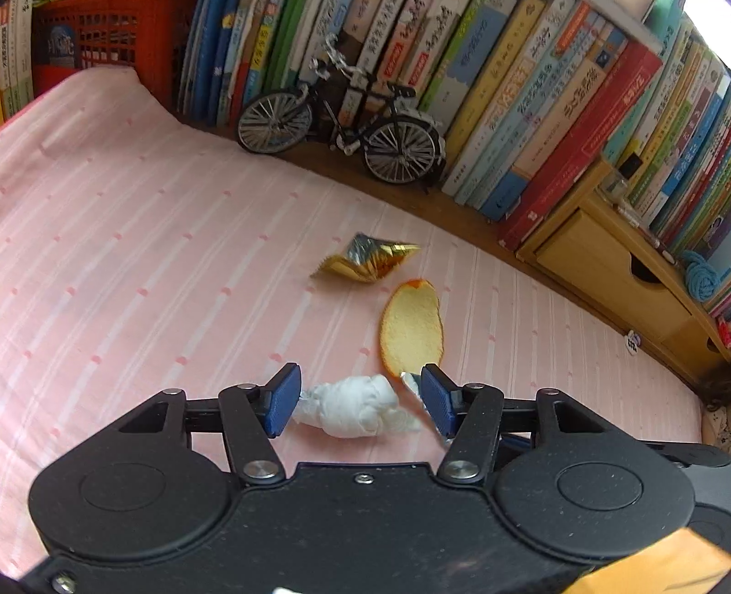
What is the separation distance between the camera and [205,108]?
0.26m

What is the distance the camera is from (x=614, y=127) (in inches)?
7.38

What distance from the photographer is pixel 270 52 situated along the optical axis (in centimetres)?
22.9

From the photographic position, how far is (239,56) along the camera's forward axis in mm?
221

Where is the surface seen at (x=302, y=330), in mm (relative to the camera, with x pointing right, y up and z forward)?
(-35, -24, 192)

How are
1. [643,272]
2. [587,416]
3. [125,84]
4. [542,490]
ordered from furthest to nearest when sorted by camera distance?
1. [643,272]
2. [125,84]
3. [587,416]
4. [542,490]

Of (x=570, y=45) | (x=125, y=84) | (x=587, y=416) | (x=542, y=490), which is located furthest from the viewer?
(x=125, y=84)

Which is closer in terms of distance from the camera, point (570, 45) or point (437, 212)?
point (570, 45)

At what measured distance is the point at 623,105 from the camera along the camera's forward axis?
170 millimetres

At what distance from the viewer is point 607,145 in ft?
0.75

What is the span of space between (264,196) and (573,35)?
273 millimetres

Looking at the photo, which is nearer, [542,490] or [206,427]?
[542,490]

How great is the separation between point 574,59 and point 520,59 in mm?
46

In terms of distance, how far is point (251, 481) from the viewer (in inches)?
2.15

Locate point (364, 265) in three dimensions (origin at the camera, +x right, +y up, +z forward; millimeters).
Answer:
(1, 13, 198)

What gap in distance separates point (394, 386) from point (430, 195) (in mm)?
194

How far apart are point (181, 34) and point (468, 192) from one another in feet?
1.01

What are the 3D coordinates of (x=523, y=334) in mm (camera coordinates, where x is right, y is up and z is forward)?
(128, -37, 251)

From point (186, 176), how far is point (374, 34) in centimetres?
18.1

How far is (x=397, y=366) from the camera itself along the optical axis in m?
0.19

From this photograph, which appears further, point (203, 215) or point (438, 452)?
point (203, 215)

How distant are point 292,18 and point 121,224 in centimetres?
20.3

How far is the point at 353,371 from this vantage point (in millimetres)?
189
